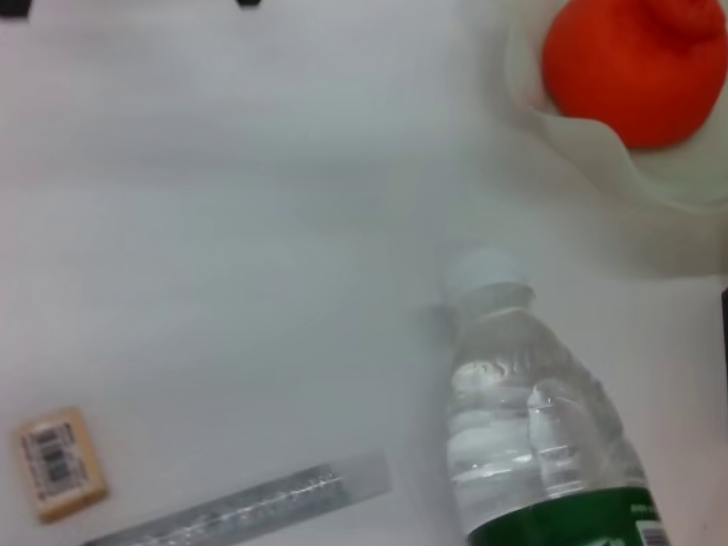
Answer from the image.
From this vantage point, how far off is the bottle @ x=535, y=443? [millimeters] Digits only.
246
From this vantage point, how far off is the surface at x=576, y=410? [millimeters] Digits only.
253
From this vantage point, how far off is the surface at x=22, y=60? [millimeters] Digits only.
375
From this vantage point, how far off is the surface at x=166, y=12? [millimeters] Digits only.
405
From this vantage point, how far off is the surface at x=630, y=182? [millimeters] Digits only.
336
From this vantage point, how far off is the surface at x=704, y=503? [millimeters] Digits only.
302
